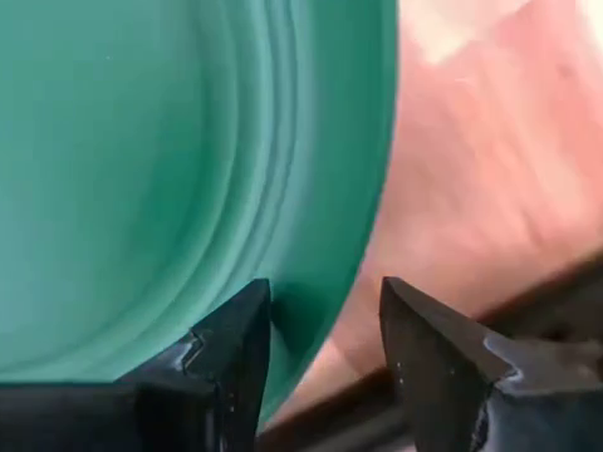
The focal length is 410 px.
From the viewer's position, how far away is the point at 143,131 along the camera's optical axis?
12.6 centimetres

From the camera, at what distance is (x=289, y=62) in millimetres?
118

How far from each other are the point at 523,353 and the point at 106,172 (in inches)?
4.83

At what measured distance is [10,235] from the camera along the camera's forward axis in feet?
0.447

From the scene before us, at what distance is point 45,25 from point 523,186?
153mm

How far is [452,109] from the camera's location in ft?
0.410

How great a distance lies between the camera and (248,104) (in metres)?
0.123

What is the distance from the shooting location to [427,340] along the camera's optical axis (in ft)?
0.258

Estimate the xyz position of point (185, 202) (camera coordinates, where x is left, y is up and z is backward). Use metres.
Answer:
(0.038, 0.008, -0.133)

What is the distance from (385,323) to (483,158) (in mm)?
63

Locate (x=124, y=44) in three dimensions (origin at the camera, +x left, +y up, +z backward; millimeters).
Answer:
(51, 53, -118)

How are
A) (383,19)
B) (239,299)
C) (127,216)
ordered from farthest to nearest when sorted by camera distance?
(127,216) → (383,19) → (239,299)

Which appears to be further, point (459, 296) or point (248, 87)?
point (459, 296)

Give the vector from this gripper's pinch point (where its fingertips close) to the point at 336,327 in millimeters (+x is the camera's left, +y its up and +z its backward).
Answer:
(-4, -18, -41)

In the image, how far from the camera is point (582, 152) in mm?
128

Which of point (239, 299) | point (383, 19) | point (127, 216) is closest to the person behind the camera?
point (239, 299)

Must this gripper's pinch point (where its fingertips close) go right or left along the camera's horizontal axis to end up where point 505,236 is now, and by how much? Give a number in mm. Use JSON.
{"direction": "right", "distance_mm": 59}

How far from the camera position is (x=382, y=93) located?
11.8 cm

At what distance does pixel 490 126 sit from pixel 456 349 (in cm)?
8.4

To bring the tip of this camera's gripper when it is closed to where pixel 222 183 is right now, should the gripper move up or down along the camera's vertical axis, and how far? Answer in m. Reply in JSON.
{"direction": "up", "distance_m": 0.032}

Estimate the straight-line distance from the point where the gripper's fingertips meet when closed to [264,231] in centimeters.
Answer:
3.4

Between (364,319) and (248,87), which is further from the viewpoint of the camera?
(364,319)

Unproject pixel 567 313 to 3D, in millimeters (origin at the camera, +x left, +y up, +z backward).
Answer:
(-84, -28, -130)

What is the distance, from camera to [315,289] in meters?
0.119

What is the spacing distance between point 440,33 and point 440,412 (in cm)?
10.1

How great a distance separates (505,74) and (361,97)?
4.4 cm
